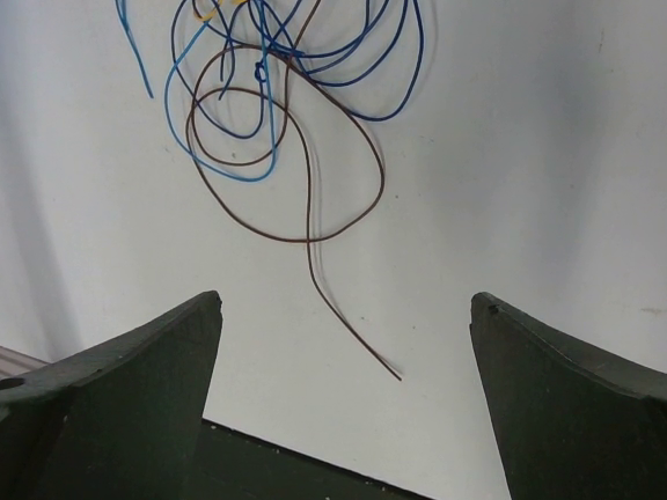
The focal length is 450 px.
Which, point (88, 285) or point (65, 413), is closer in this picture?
point (65, 413)

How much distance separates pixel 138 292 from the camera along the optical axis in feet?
1.420

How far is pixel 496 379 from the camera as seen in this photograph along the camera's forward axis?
12.3 cm

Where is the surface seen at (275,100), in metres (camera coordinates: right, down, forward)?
(-0.037, -0.095, 0.289)

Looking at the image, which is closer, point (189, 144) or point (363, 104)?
point (363, 104)

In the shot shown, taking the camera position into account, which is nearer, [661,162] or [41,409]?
[41,409]

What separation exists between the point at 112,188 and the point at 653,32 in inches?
15.74

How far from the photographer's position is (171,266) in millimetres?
395

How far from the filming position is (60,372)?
0.085m

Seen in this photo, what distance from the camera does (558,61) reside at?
0.202 meters

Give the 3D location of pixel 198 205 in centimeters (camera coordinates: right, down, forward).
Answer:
(-10.4, -3.5, 35.5)

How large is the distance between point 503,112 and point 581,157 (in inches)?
1.69

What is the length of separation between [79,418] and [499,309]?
0.099 metres

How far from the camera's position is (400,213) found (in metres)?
0.266

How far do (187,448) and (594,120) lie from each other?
20.9 cm

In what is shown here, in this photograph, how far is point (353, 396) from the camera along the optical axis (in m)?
0.327

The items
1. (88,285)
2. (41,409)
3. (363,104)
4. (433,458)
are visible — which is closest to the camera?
(41,409)

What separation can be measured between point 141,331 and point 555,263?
0.199 metres

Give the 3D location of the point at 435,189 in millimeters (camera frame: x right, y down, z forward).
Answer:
(57, -34, 250)

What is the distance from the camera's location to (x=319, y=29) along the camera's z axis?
25.9cm

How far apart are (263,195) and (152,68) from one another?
5.16 inches

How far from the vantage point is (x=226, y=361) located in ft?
1.290

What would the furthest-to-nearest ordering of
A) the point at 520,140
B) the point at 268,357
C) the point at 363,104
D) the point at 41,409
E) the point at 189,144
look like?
1. the point at 268,357
2. the point at 189,144
3. the point at 363,104
4. the point at 520,140
5. the point at 41,409
